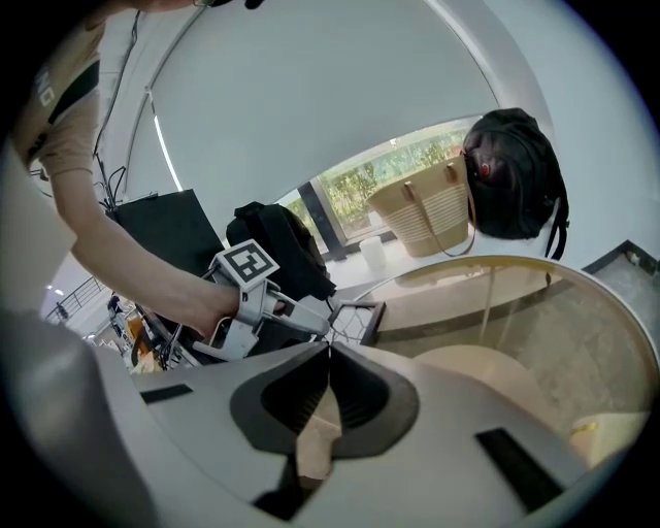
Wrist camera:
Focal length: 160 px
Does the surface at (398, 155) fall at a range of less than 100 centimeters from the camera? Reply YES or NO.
YES
